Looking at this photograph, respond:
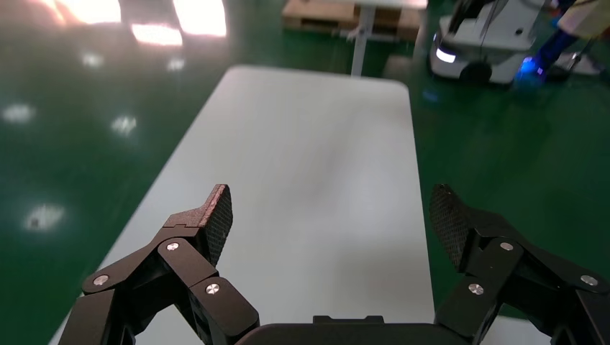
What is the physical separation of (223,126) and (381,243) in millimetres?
462

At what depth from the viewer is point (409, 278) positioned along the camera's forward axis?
0.568m

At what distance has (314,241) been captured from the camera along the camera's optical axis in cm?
59.1

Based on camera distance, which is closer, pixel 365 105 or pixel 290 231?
pixel 290 231

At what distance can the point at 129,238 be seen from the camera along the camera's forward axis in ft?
1.810

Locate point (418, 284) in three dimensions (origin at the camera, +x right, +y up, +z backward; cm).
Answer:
(20.3, -19.6, -56.4)

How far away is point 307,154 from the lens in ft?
2.431

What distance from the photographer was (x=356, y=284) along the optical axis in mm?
547

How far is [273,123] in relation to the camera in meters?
0.802

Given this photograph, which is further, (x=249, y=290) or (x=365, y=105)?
(x=365, y=105)

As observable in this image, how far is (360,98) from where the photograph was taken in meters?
0.926

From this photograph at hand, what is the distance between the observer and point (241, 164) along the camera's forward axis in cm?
69.8

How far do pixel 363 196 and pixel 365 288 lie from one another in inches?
8.01

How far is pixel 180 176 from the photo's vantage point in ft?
2.144

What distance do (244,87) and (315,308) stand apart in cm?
63.5

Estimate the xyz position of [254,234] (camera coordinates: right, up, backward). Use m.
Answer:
(-0.096, -0.109, -0.584)

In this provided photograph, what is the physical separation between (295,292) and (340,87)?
64.5 centimetres

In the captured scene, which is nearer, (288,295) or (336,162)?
(288,295)

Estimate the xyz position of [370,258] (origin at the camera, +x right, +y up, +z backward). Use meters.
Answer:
(0.121, -0.153, -0.584)

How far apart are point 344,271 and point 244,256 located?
0.180 metres

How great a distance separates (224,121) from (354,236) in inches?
16.95
